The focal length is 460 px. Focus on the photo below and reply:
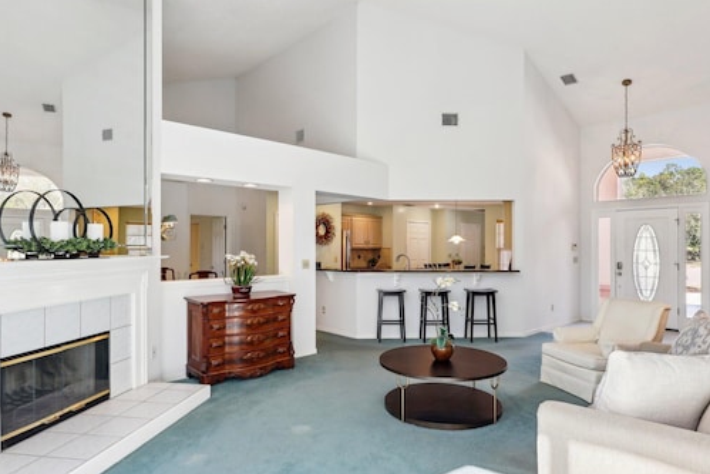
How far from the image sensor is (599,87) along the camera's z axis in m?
6.91

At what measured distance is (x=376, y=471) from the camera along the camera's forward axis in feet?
9.02

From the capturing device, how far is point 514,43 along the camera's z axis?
6.54 meters

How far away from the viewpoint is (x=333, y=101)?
22.4 ft

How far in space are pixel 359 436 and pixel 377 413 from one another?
47 centimetres

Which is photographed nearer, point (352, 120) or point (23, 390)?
point (23, 390)

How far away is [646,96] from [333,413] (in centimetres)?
650

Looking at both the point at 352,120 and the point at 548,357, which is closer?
the point at 548,357

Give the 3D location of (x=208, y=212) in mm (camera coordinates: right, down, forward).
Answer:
(-2686, -439, 8476)

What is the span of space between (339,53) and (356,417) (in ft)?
16.8

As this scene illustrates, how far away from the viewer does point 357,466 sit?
2.82 meters

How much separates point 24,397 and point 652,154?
8.60m

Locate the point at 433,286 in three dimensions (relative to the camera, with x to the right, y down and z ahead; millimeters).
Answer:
(1146, 732, 6707)

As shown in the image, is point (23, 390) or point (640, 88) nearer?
point (23, 390)

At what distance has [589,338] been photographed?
4.44 metres

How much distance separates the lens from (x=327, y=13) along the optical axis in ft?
21.5

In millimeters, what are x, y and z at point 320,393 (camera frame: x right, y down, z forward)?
(-315, 1449, 4235)

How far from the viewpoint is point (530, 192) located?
678 cm

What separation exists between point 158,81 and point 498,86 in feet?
15.0

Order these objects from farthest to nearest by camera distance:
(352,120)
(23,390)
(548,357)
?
(352,120), (548,357), (23,390)

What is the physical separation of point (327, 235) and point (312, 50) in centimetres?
289

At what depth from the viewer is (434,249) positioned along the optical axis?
7.99 meters

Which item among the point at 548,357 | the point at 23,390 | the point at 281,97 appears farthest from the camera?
the point at 281,97
